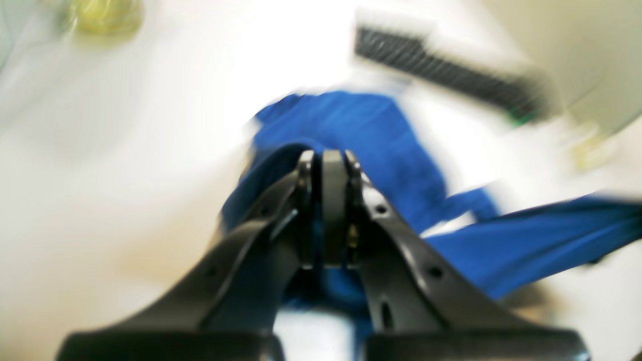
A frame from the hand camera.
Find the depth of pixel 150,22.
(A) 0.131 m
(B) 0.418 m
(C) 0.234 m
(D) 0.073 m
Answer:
B
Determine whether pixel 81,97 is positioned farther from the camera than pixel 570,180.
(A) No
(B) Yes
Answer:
A
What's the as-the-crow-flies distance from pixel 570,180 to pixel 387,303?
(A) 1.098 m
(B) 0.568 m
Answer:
B
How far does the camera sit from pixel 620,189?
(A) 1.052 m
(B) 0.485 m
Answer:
B
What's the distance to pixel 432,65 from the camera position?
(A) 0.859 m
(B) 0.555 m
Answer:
B
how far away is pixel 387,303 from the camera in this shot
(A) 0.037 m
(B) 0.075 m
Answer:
B
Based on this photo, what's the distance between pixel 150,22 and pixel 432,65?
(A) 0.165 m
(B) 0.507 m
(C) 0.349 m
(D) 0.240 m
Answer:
B
